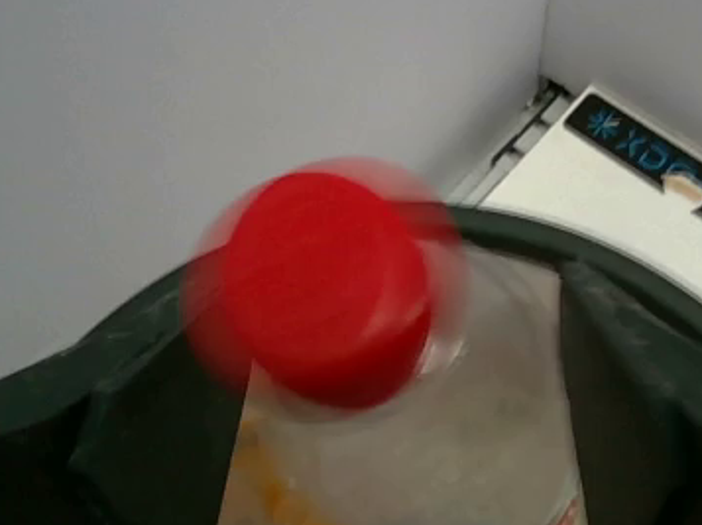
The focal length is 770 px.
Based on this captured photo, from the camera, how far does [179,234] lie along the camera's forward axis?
1.019ft

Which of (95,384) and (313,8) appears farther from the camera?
(313,8)

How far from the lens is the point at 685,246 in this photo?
43.0 centimetres

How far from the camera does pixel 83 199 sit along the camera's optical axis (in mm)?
260

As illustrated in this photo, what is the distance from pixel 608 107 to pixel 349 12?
0.23m

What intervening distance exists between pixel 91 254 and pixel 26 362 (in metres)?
0.05

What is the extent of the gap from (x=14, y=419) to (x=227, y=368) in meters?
0.06

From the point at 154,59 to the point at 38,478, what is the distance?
0.19 metres

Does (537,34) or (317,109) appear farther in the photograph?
(537,34)

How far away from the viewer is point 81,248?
0.900 ft

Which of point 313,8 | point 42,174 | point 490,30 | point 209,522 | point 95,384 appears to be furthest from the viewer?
point 490,30

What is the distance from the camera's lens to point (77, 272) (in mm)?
280

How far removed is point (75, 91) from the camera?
0.23 meters

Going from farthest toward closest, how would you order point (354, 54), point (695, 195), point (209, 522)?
point (695, 195)
point (354, 54)
point (209, 522)

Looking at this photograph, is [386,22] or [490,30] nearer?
[386,22]

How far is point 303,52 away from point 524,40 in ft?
0.64

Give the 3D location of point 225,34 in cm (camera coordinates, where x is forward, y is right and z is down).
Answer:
(25.7, -4.2, -7.6)

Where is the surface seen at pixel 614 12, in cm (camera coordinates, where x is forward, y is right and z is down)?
(40.4, 14.5, -13.8)

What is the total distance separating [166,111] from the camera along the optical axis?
26.0cm

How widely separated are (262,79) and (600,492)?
0.697 feet

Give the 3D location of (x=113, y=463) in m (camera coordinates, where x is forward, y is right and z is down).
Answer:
(0.091, -0.026, 0.022)

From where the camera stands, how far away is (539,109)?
49.5 centimetres

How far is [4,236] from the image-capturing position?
246mm
